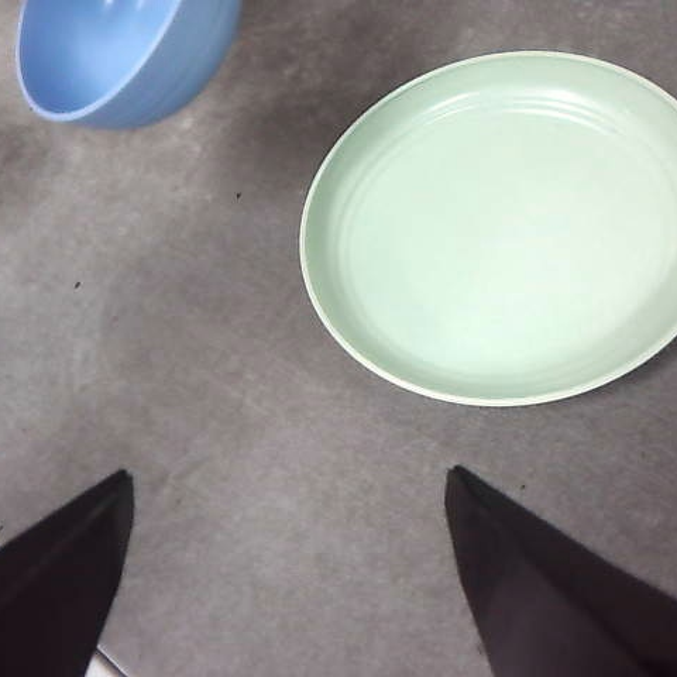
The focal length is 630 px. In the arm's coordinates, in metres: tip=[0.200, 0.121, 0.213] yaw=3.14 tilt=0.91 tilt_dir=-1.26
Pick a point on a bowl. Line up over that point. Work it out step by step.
Bowl: at (120, 55)
Where the gripper would land: (441, 590)
Error right in the image: about -0.133 m
Error up in the image: about 0.272 m
Image right, in the arm's axes = (cos(yaw), sin(yaw)) = (cos(3.14), sin(3.14)) = (-1.000, 0.002)
Image up, in the arm's axes = (-sin(yaw), cos(yaw)) = (-0.002, -1.000)
Move = error right * image right + error up * image up = -0.133 * (-1.000, 0.002) + 0.272 * (-0.002, -1.000) = (0.132, -0.272) m
New position = tip + move = (0.200, 0.121) + (0.132, -0.272) = (0.332, -0.151) m
Length of the move = sqrt(0.132^2 + (-0.272)^2) = 0.302 m
Lined up before moving (within 0.02 m)? 0.302 >= 0.02, so no
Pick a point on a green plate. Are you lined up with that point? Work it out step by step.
Green plate: at (518, 227)
Where the gripper would land: (441, 590)
Error right in the image: about 0.059 m
Error up in the image: about 0.176 m
Image right, in the arm's axes = (cos(yaw), sin(yaw)) = (cos(3.14), sin(3.14)) = (-1.000, 0.002)
Image up, in the arm's axes = (-sin(yaw), cos(yaw)) = (-0.002, -1.000)
Move = error right * image right + error up * image up = 0.059 * (-1.000, 0.002) + 0.176 * (-0.002, -1.000) = (-0.059, -0.176) m
New position = tip + move = (0.200, 0.121) + (-0.059, -0.176) = (0.141, -0.055) m
Length of the move = sqrt((-0.059)^2 + (-0.176)^2) = 0.186 m
Lined up (within 0.02 m)? 0.186 >= 0.02, so no
